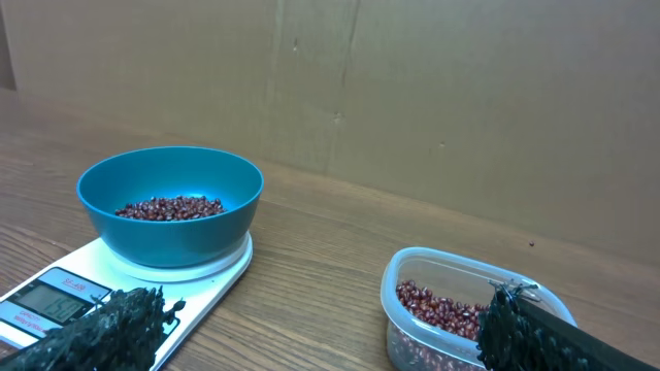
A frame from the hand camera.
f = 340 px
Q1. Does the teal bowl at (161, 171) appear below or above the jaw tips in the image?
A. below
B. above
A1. B

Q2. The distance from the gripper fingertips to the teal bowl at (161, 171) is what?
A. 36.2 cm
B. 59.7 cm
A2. A

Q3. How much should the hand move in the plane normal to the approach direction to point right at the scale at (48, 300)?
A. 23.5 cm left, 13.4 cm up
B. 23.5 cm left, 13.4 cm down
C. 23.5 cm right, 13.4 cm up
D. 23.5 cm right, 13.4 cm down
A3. B

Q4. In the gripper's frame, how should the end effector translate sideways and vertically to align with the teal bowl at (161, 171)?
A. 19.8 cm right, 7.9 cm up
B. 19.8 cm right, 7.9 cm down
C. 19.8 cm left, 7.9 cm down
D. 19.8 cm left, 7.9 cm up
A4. C

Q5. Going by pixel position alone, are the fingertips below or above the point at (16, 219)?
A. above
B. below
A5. B

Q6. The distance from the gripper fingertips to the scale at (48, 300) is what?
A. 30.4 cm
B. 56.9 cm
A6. A

